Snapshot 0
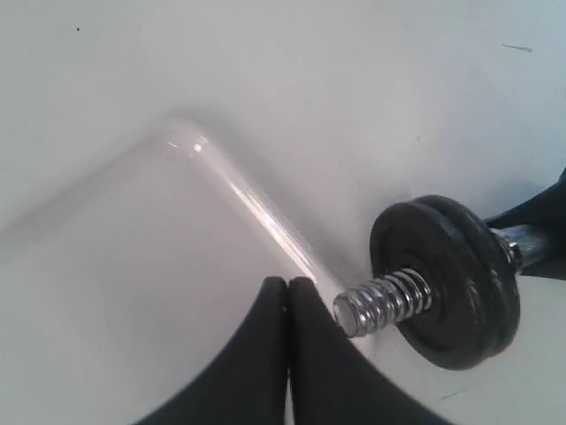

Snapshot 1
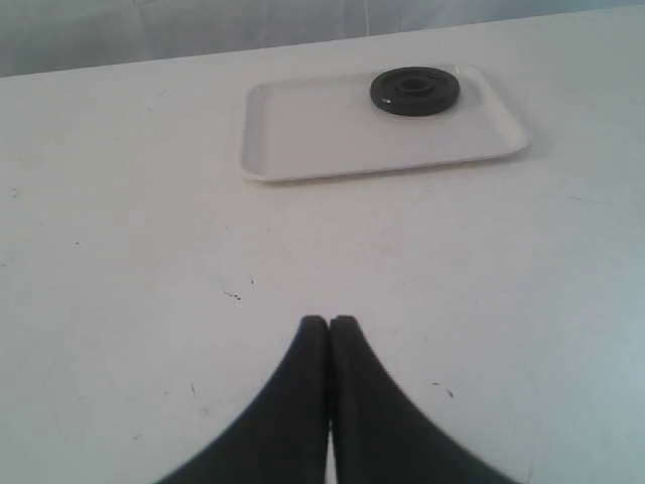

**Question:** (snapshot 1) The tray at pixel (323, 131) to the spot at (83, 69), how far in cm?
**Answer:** Approximately 38.1 cm.

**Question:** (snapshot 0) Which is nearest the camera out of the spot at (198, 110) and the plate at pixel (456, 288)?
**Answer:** The plate at pixel (456, 288) is nearer the lens.

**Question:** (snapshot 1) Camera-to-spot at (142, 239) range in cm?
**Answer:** Approximately 38.7 cm.

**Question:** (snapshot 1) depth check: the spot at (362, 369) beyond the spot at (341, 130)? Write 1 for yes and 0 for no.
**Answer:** 0

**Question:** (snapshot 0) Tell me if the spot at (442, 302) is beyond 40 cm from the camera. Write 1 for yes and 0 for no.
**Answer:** 0

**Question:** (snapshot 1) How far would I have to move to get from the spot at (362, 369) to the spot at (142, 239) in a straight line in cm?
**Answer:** My estimate is 33.2 cm.

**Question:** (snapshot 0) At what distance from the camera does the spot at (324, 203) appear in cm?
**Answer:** That's 29.5 cm.

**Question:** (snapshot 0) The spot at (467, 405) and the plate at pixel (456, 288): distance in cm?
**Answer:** The distance is about 15.2 cm.

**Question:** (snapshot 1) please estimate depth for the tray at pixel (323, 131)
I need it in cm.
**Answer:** Looks like 48.6 cm.

